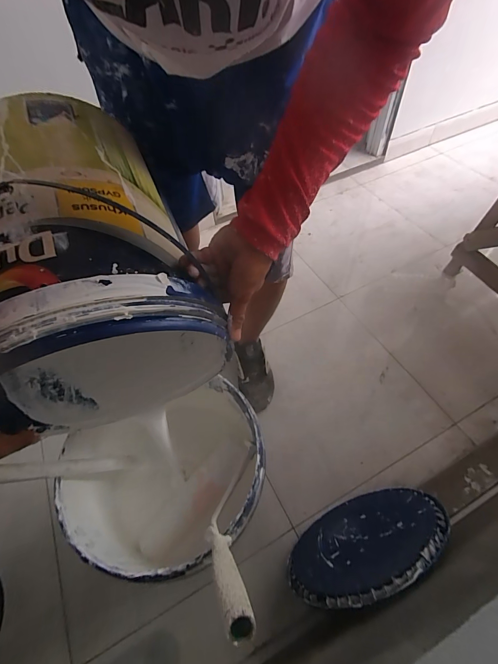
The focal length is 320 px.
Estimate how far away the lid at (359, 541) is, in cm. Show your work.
Endpoints: (291, 587), (445, 510)
Actual span ≈ 32.2 cm
Span in pixels = √((445 - 291)² + (587 - 510)²) = 172 px
Depth = focal length × actual span / span in pixels = 320 × 32.2 / 172 = 59.9 cm
